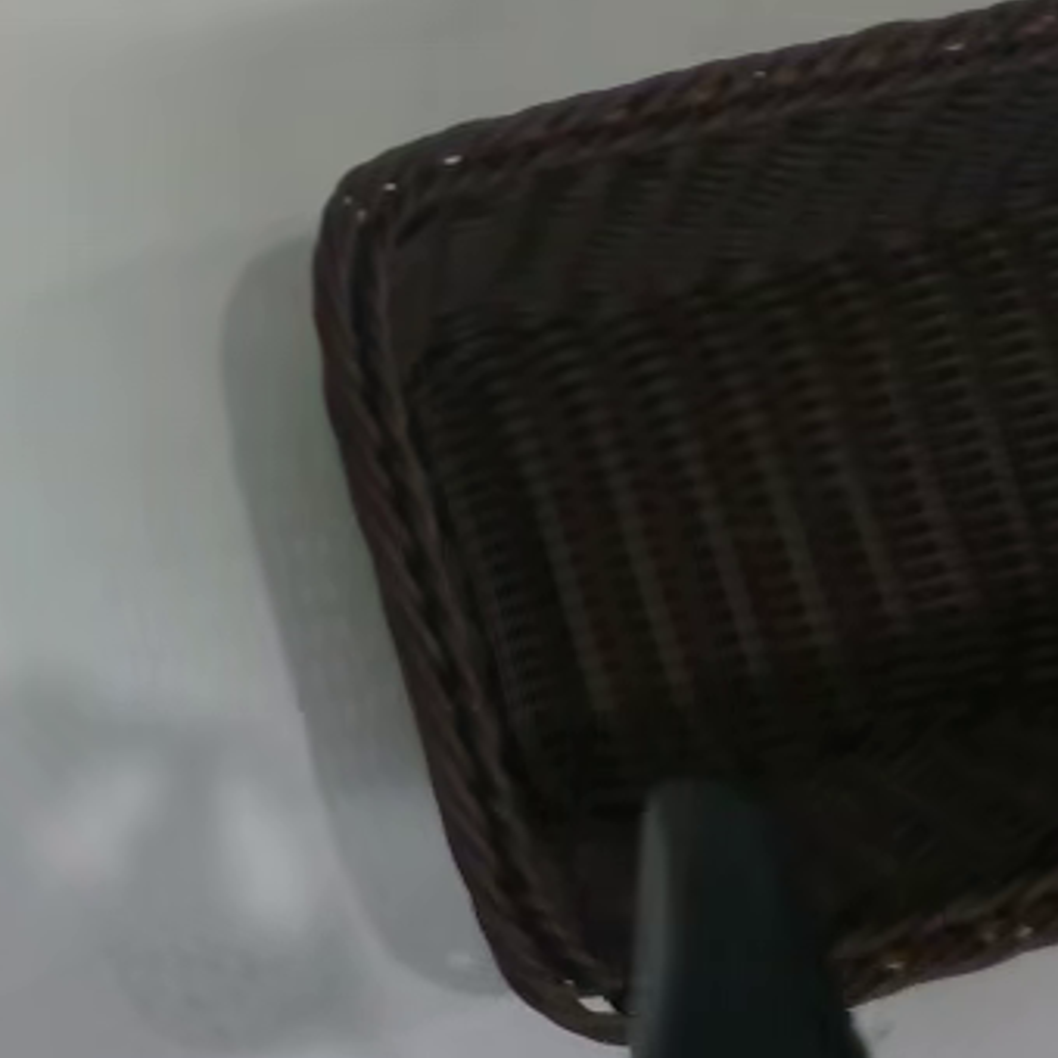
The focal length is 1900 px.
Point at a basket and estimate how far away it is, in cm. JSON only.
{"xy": [804, 493], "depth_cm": 50.7}
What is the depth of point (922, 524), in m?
0.511
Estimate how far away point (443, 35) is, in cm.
52.4
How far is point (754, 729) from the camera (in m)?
0.494
